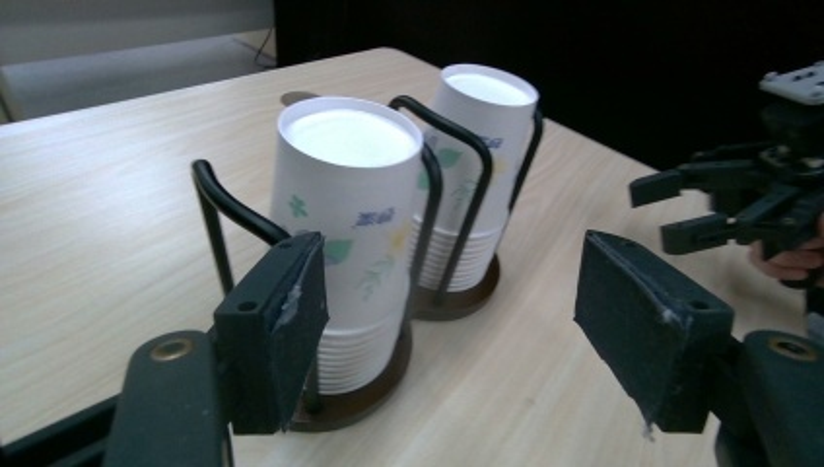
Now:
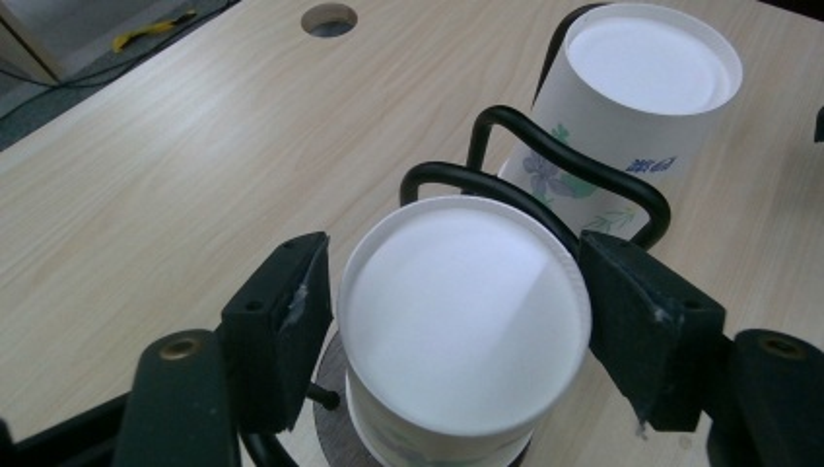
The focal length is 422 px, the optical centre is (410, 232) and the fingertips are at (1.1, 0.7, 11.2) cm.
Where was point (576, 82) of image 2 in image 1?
[449, 88]
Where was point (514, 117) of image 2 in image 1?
[412, 103]
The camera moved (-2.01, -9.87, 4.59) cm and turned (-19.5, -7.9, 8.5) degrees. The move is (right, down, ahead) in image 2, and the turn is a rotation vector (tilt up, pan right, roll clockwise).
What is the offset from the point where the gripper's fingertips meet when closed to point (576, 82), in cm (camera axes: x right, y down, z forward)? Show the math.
Match in image 1: (449, 88)
Lens distortion: small
Without the rotation = (449, 88) rotated by (19.5, 7.9, -8.5) degrees = (484, -118)
Shift in y = -118 - 82 = -200 px
Pixels from centre = -118 - 232 = -350 px
Depth = (focal length * move down - pixels from centre * move ahead) / shift = (422 * (-9.87) - (-350) * 4.59) / (-200) = (-4165.14 - (-1606.5)) / (-200) = -2558.64 / (-200) = 12.8 cm
Right of the camera = (x - centre x) * depth / focal length = (576 - 410) * 12.8 / 422 = 5.0 cm
Down from the camera = (y - centre y) * depth / focal length = (82 - 232) * 12.8 / 422 = -4.5 cm
Offset = (right, down, depth) - fingertips = (5.0, -4.5, 12.8) - (1.1, 0.7, 11.2) = (3.9, -5.2, 1.6) cm
Between the fingers? no
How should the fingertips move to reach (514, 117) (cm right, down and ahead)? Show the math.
Match in image 1: (412, 103)
Lens distortion: small
Without the rotation = (412, 103) rotated by (19.5, 7.9, -8.5) degrees = (442, -85)
Shift in y = -85 - 117 = -202 px
Pixels from centre = -85 - 232 = -317 px
Depth = (focal length * move down - pixels from centre * move ahead) / shift = (422 * (-9.87) - (-317) * 4.59) / (-202) = (-4165.14 - (-1455.03)) / (-202) = -2710.11 / (-202) = 13.4 cm
Right of the camera = (x - centre x) * depth / focal length = (514 - 410) * 13.4 / 422 = 3.3 cm
Down from the camera = (y - centre y) * depth / focal length = (117 - 232) * 13.4 / 422 = -3.7 cm
Offset = (right, down, depth) - fingertips = (3.3, -3.7, 13.4) - (1.1, 0.7, 11.2) = (2.2, -4.4, 2.2) cm
Between the fingers? no
